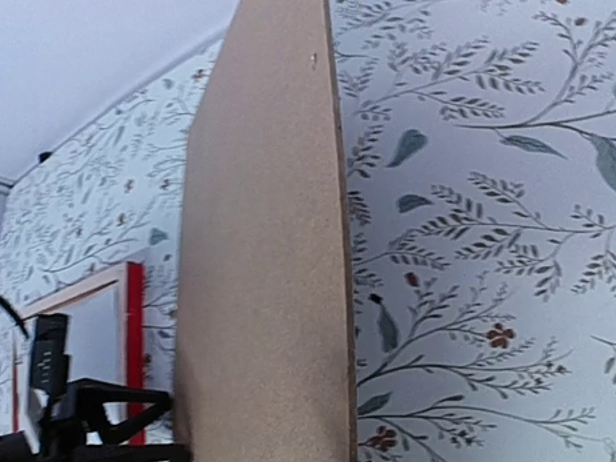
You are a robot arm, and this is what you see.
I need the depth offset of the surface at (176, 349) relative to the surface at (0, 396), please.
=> Roughly -25.3 centimetres.
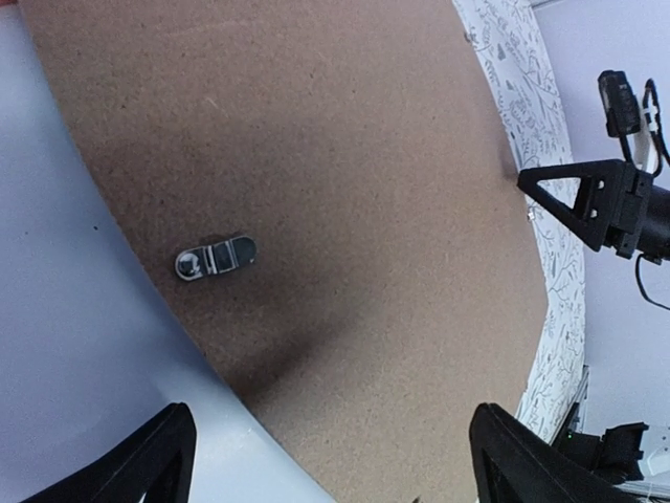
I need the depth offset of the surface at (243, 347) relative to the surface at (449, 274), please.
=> Roughly -8.5 centimetres.
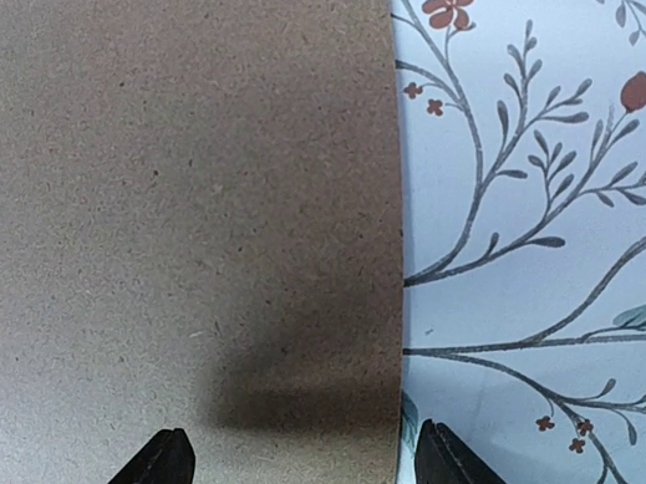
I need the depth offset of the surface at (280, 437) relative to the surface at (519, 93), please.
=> Roughly 2.5 centimetres.
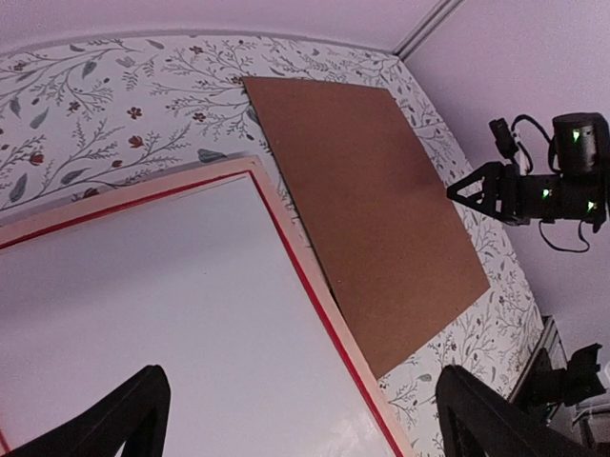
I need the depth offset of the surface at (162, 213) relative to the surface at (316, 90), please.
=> Roughly -18.3 centimetres.
